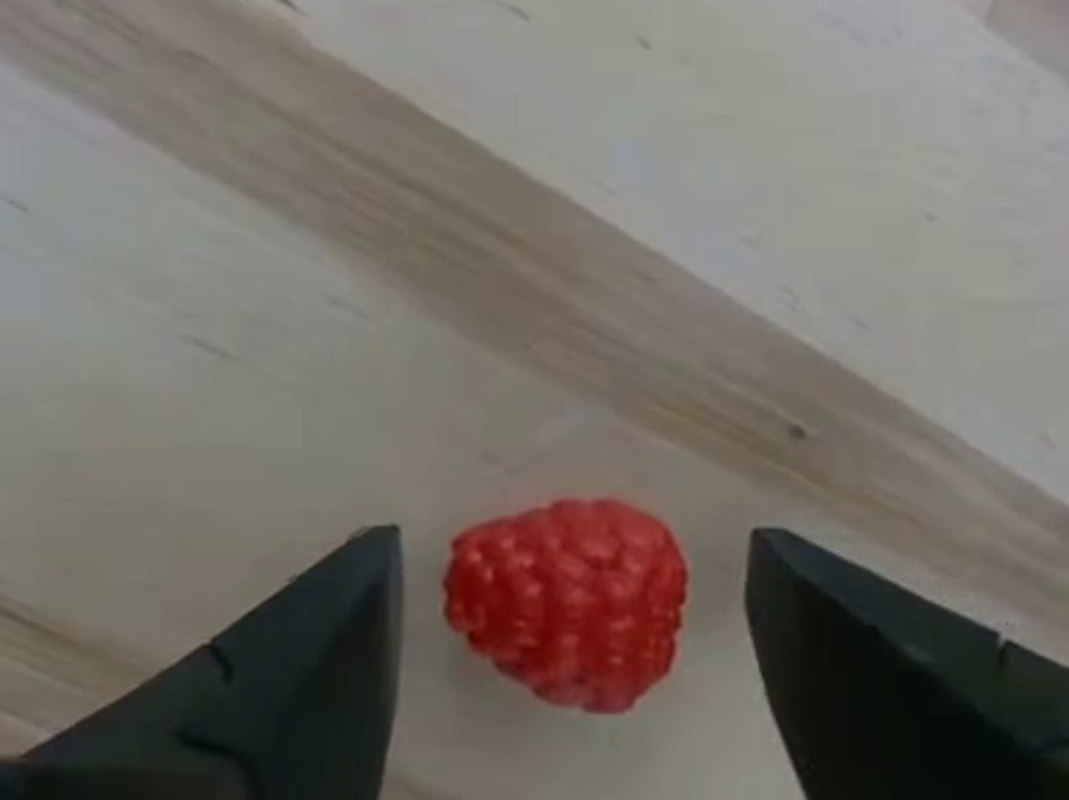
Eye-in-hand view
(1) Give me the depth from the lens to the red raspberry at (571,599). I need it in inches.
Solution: 3.9
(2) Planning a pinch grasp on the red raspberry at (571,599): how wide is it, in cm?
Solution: 2.8
